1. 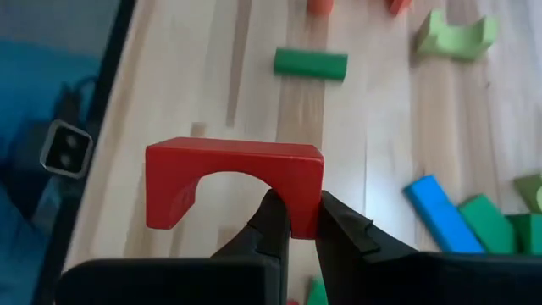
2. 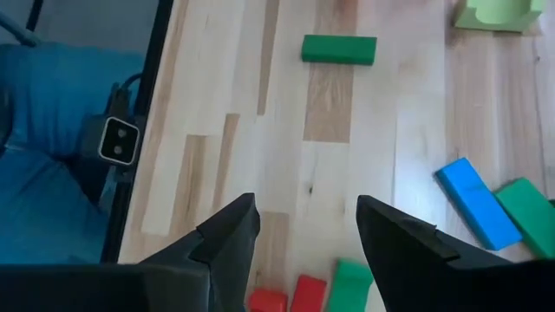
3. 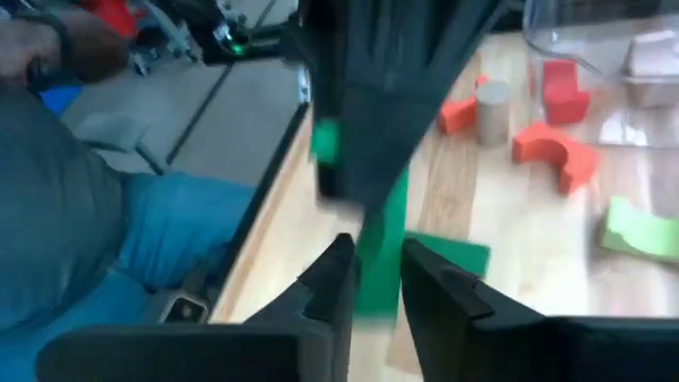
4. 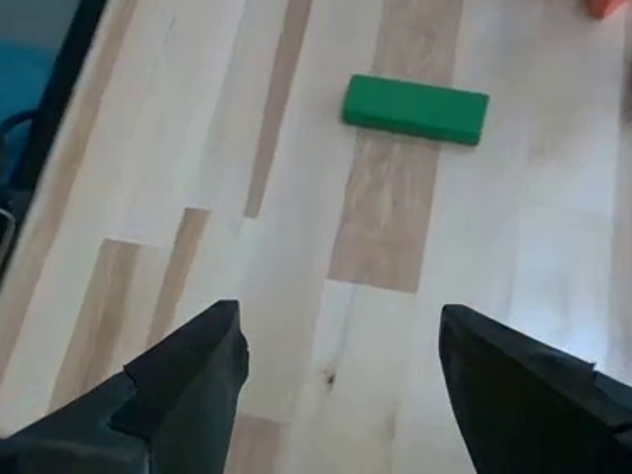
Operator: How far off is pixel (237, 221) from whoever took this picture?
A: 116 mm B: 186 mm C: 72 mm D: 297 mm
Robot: D
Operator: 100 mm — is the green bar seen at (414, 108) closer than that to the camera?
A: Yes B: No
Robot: B
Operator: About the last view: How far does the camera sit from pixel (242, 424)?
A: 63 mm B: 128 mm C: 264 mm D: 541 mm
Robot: C
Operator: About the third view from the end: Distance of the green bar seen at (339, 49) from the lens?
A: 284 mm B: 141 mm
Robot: A
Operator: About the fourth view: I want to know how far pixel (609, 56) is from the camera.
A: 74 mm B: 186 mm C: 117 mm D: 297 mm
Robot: D
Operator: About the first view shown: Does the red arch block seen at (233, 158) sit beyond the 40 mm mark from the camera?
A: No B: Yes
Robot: B
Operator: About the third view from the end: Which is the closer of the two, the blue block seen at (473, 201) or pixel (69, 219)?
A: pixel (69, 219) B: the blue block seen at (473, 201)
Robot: B
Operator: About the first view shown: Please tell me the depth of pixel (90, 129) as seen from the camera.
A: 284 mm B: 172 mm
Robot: A
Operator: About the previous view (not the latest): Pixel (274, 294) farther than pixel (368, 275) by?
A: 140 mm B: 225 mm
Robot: B
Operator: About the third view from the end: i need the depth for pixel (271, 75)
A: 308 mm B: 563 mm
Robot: A
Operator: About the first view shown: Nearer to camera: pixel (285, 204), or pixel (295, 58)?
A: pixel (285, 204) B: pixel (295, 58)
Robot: A
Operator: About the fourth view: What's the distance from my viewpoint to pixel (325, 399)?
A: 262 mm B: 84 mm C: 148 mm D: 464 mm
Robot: A
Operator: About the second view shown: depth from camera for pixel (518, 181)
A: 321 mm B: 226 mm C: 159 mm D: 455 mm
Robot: B
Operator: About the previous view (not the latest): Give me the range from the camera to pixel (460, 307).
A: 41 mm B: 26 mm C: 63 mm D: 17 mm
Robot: C
